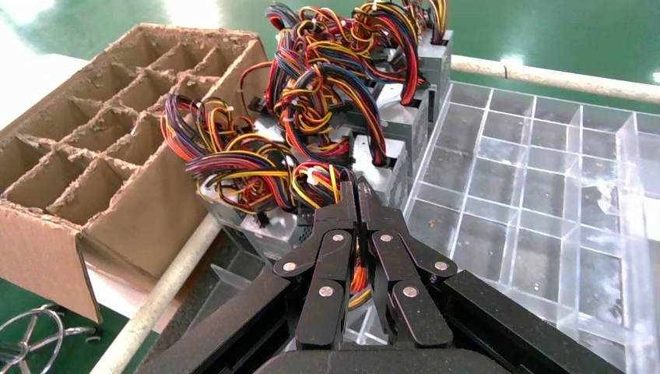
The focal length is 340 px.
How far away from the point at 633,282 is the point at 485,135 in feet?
1.00

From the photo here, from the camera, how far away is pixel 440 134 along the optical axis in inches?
24.70

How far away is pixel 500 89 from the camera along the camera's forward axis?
645 millimetres

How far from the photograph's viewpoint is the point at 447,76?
629 mm

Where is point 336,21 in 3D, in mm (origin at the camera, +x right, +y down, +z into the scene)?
(6, -235, 470)

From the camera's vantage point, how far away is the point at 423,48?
0.57 metres

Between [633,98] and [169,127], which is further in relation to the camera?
[633,98]

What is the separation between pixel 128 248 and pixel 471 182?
0.50 m

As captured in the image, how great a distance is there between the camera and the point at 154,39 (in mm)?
640

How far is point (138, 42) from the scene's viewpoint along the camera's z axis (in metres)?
0.63

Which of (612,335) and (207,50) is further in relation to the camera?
(207,50)

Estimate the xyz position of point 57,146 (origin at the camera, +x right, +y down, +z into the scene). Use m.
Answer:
(-0.382, -0.062, 0.468)

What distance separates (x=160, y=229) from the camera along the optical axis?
433 millimetres

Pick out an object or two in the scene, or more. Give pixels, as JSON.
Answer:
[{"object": "clear tray", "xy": [536, 202]}]

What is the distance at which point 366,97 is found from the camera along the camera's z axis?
0.35m

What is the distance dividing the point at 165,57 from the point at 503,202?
24.50 inches

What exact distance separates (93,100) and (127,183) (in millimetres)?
245
